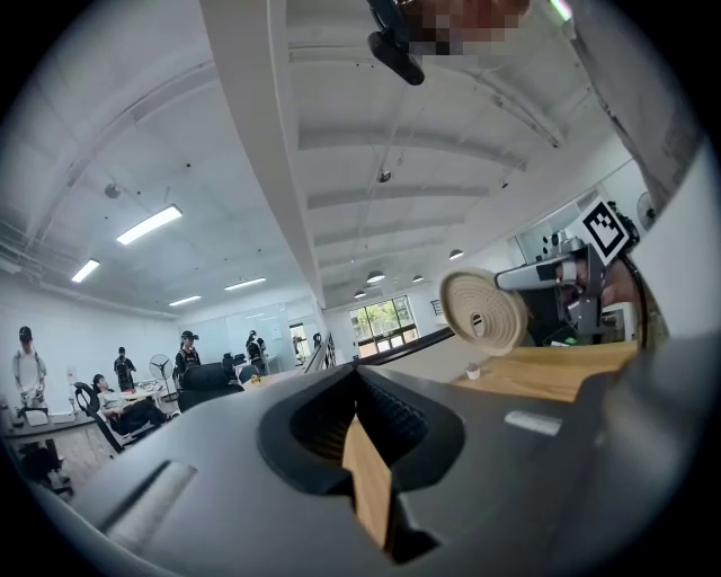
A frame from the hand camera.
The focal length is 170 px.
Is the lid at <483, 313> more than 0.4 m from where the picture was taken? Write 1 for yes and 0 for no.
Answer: 0
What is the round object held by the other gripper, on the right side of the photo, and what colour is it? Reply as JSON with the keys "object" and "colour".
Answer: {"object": "round woven-looking disc", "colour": "beige"}
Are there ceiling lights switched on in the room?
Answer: Yes, several ceiling lights are on.
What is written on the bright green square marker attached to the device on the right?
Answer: The square marker on the right is black and white rather than green, and it shows a blocky pattern instead of writing.
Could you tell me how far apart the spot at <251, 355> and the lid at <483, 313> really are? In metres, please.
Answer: 4.53 m
